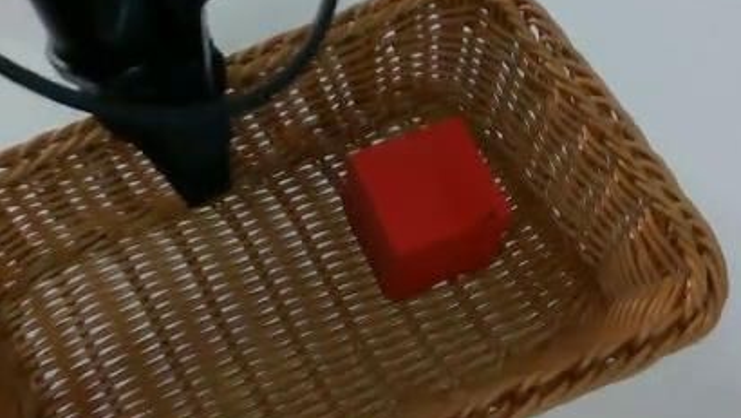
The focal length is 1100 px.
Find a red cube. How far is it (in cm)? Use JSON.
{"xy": [427, 205], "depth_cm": 51.7}
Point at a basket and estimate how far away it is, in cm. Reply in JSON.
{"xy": [685, 252], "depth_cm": 46.3}
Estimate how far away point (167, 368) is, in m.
0.54
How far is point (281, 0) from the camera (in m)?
0.68
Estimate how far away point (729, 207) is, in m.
0.61
